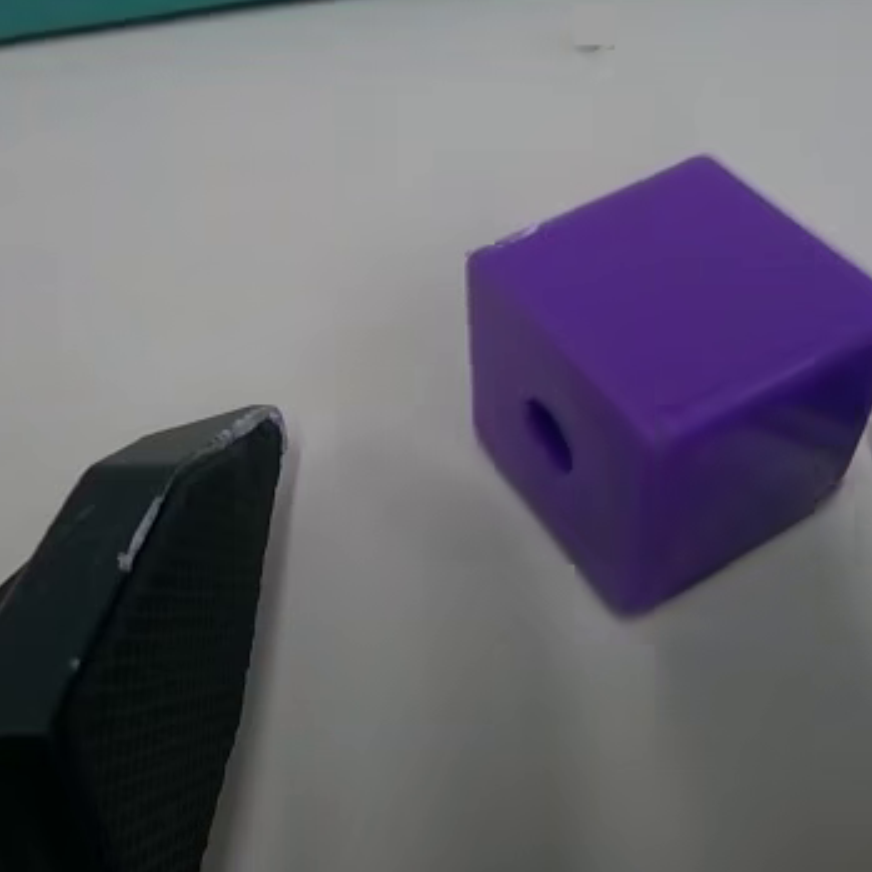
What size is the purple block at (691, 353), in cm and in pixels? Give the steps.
True size ~ 4.1 cm
Endpoints: (499, 469), (848, 260)
Apparent size = sqrt((848 - 499)**2 + (469 - 260)**2) = 407 px
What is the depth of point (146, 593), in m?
0.065
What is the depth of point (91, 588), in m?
0.063
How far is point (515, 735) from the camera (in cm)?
9.3
